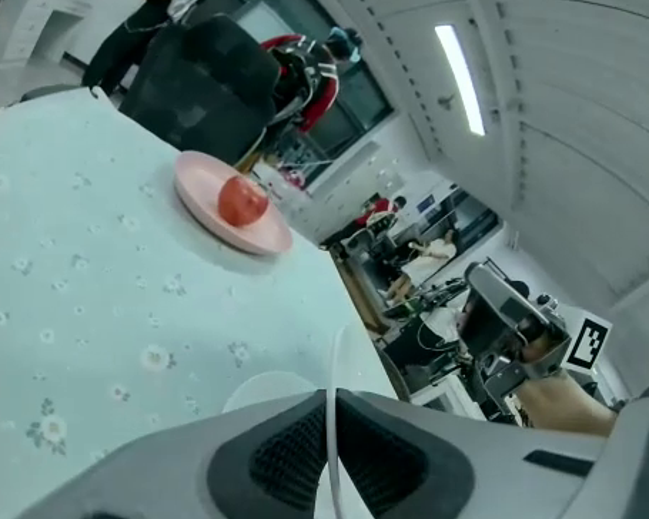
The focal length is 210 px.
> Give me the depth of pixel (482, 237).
~662.7 centimeters.
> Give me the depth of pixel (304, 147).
~348.9 centimeters.
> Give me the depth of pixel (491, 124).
~205.9 centimeters.
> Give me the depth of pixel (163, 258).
~19.5 centimeters.
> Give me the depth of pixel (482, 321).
~22.0 centimeters.
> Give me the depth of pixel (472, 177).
~324.6 centimeters.
